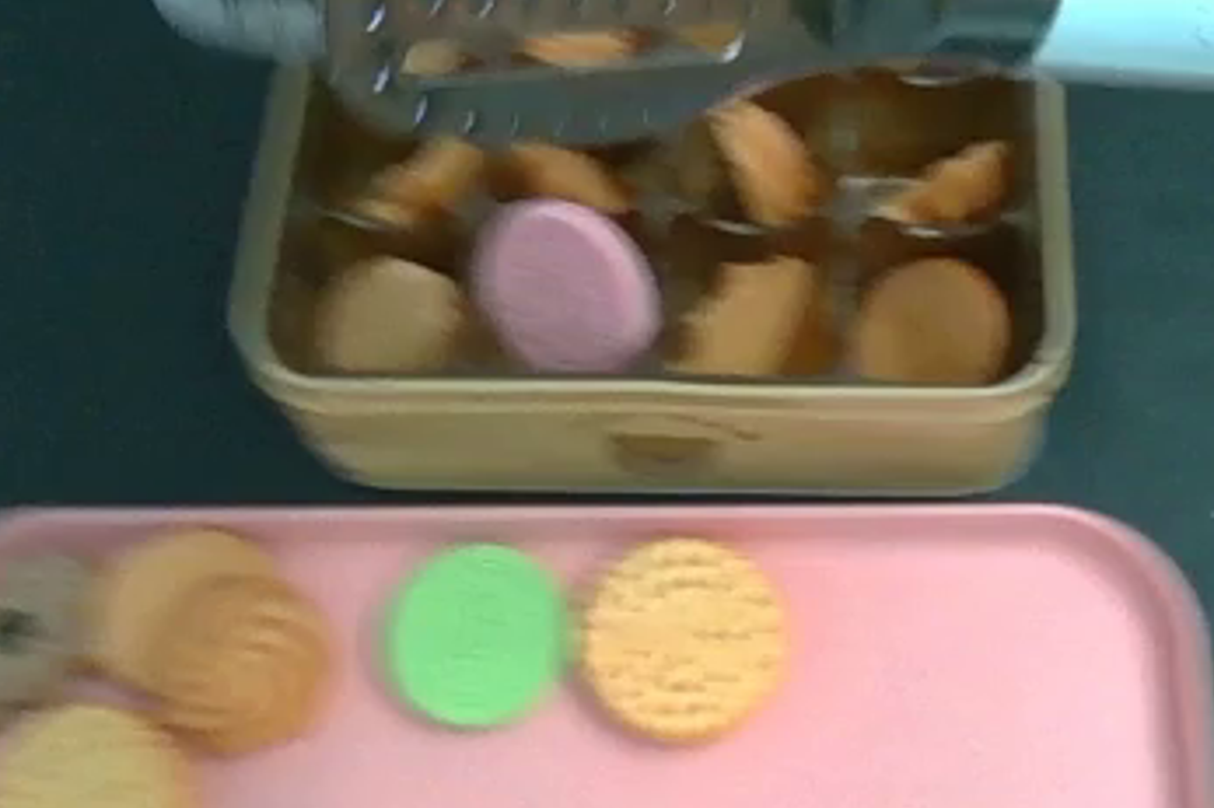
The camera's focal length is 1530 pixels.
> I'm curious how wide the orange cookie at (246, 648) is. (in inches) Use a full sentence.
The width of the orange cookie at (246, 648) is 1.5 in.
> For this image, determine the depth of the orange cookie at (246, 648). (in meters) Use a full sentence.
From the viewpoint of this photo, the orange cookie at (246, 648) is 0.345 m away.
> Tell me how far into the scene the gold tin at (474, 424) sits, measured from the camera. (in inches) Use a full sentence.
Along the camera's viewing axis, the gold tin at (474, 424) is 13.5 in out.
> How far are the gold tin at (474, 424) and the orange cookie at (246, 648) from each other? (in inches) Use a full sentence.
The vector from the gold tin at (474, 424) to the orange cookie at (246, 648) has a length of 2.9 in.
